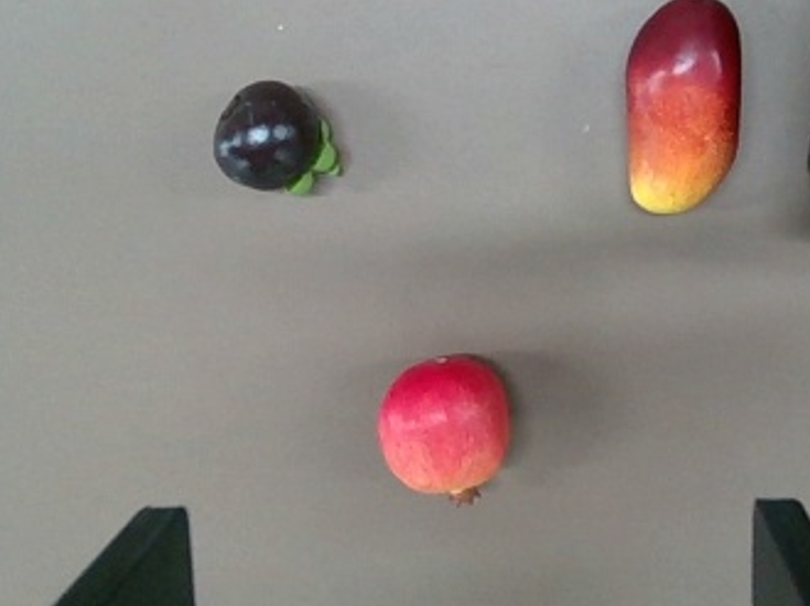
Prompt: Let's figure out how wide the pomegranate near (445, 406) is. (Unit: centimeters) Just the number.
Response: 7.5

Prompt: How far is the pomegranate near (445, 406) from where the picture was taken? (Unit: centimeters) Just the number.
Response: 53.7

